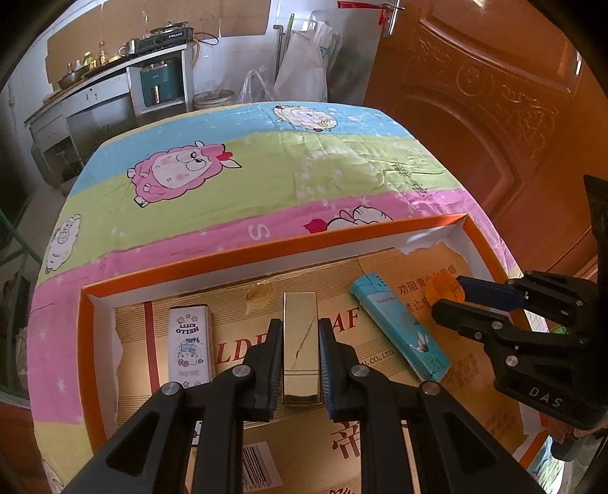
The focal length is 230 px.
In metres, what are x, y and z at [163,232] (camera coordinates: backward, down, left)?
(-0.161, -0.027, 0.110)

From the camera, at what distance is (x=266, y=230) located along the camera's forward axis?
6.75 inches

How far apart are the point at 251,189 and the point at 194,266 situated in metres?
0.105

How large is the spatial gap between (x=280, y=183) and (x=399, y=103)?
26.44 inches

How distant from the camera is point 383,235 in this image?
15.4 centimetres

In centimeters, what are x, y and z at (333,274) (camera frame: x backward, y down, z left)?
(-15.4, 0.6, -2.1)

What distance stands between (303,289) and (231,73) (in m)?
1.818

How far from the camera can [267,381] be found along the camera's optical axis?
0.076 m

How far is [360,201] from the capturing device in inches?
7.96

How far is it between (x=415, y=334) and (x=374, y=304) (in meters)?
0.032

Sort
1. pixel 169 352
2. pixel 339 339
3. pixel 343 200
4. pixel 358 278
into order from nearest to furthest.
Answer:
1. pixel 169 352
2. pixel 339 339
3. pixel 358 278
4. pixel 343 200

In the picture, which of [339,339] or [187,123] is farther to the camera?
[187,123]

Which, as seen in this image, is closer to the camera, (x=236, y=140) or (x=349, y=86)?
(x=236, y=140)

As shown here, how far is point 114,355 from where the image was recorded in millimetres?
104

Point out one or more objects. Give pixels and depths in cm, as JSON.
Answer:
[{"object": "cartoon quilt", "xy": [265, 171], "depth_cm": 21.0}, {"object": "gold bar-shaped box", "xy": [300, 342], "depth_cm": 11.0}, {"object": "Hello Kitty box", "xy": [191, 344], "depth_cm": 10.8}, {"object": "blue lighter", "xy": [399, 326], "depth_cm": 12.6}, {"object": "orange tray", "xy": [236, 262], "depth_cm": 12.6}]

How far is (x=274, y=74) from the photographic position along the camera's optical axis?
3.923 ft

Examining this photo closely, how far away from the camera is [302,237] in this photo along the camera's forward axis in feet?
0.425

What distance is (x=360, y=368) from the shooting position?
0.262 feet
